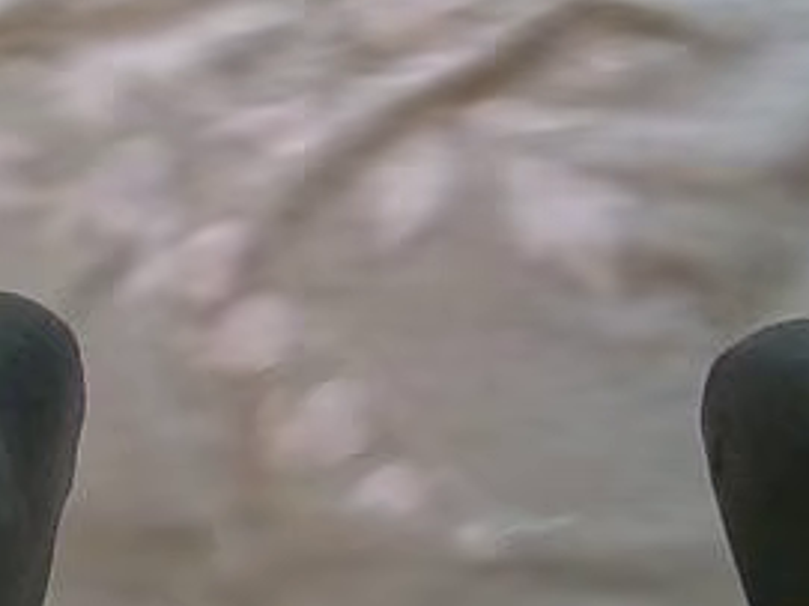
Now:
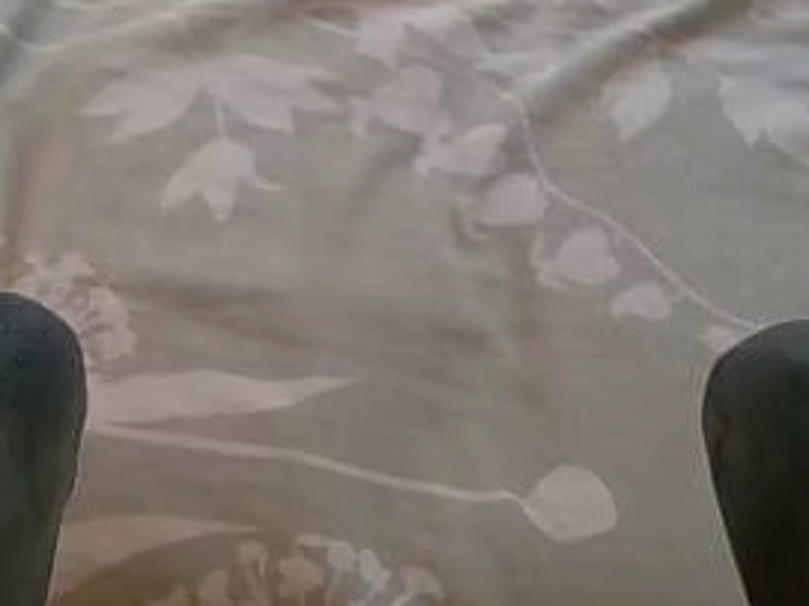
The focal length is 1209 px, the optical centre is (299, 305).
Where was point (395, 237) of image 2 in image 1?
[99, 399]
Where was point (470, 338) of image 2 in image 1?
[184, 545]
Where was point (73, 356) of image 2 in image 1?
on the gripper
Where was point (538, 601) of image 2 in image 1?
out of view
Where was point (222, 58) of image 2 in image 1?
out of view
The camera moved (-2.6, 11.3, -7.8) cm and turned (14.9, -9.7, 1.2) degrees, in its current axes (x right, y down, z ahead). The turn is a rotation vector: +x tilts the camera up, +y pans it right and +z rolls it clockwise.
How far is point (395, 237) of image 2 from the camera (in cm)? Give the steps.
In image 1: (99, 399)
Lens distortion: small
Corrected for the turn = (99, 399) rotated by (-14.9, 9.7, -1.2) degrees = (307, 729)
Disparity in y = 729 - 237 = 492 px
Pixels from centre = 729 - 305 = 424 px
Depth = (focal length * move down - pixels from centre * move ahead) / disparity = (1209 * 11.3 - 424 * (-7.8)) / 492 = (13661.7 - (-3307.2)) / 492 = 16968.9 / 492 = 34.5 cm
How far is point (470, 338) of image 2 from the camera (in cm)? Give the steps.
In image 1: (184, 545)
Lens distortion: small
Corrected for the turn = (184, 545) rotated by (-14.9, 9.7, -1.2) degrees = (398, 898)
Disparity in y = 898 - 338 = 560 px
Pixels from centre = 898 - 305 = 593 px
Depth = (focal length * move down - pixels from centre * move ahead) / disparity = (1209 * 11.3 - 593 * (-7.8)) / 560 = (13661.7 - (-4625.4)) / 560 = 18287.1 / 560 = 32.7 cm
